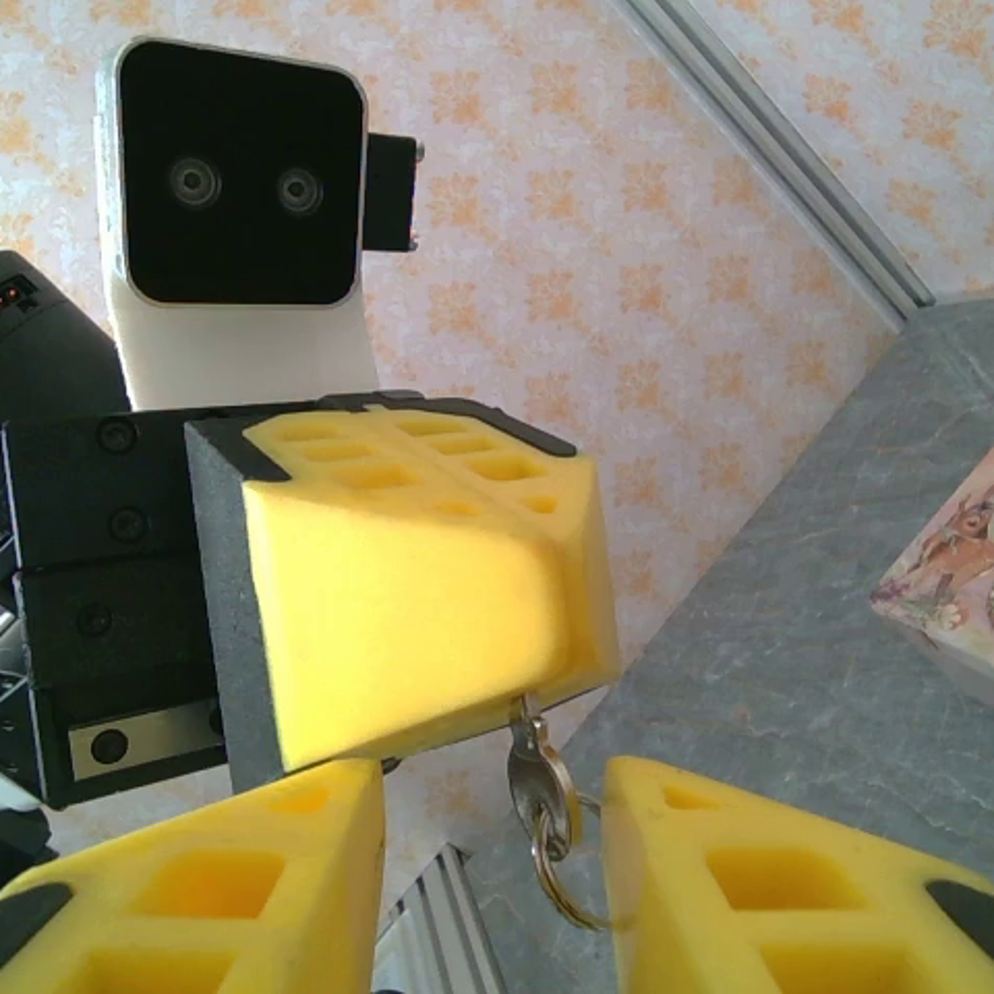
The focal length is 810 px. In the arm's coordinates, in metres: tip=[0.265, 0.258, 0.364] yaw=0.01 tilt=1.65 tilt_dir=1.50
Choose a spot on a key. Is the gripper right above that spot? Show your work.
Key: at (537, 783)
Going straight down, the gripper lands at: (494, 794)
Gap right in the image ≈ 0.005 m
Gap up in the image ≈ 0.000 m
Image right, in the arm's axes = (cos(yaw), sin(yaw)) = (cos(0.01), sin(0.01)) = (1.000, 0.010)
Image up, in the arm's axes = (-sin(yaw), cos(yaw)) = (-0.010, 1.000)
Move = gap right × image right + gap up × image up = 0.005 × (1.000, 0.010) + 0.000 × (-0.010, 1.000) = (0.005, 0.000) m
Goal = tip + move = (0.265, 0.258) + (0.005, 0.000) = (0.270, 0.258) m
Distance to move = √(0.005² + 0.000²) = 0.005 m
Lined up (within 0.02 m)? 0.005 < 0.02, so yes
